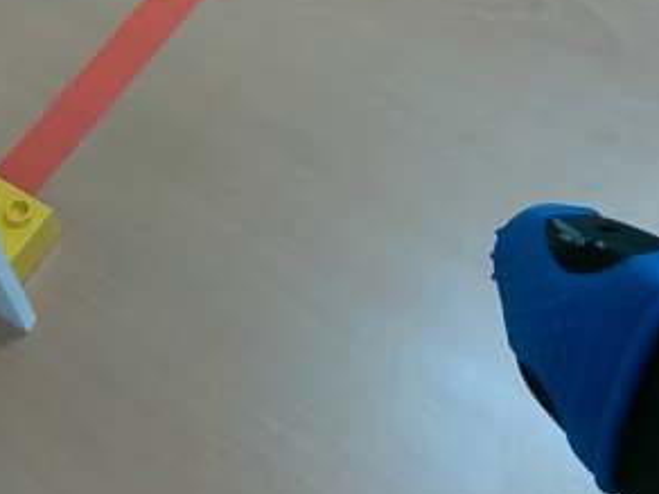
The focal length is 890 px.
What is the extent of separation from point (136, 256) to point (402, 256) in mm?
97

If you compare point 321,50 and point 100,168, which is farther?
point 321,50

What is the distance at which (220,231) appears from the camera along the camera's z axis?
0.324 m

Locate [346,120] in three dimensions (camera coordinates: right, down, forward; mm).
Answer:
(6, -49, 347)

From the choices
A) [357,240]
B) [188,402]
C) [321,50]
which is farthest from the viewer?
[321,50]

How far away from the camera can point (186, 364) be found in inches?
11.96

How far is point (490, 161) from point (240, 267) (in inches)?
4.12

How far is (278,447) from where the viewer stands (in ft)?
0.972

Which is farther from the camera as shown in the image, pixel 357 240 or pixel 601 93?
pixel 601 93

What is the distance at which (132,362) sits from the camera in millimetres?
302

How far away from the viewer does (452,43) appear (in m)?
0.365

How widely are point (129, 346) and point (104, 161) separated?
0.244 feet

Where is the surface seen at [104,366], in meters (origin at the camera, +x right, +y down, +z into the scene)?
(-0.078, 0.042, 0.301)

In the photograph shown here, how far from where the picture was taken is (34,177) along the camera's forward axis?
0.326 m

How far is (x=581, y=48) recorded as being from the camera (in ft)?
1.210

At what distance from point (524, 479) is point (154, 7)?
0.755ft

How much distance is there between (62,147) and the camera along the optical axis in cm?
33.2

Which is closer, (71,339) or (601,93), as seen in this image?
(71,339)

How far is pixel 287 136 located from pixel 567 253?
0.817 ft

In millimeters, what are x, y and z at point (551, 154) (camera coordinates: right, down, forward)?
(84, -36, 348)

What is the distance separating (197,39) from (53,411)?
160mm

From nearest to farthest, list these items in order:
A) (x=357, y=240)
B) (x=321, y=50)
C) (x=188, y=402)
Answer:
(x=188, y=402) < (x=357, y=240) < (x=321, y=50)

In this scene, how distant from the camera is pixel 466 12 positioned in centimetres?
37.2
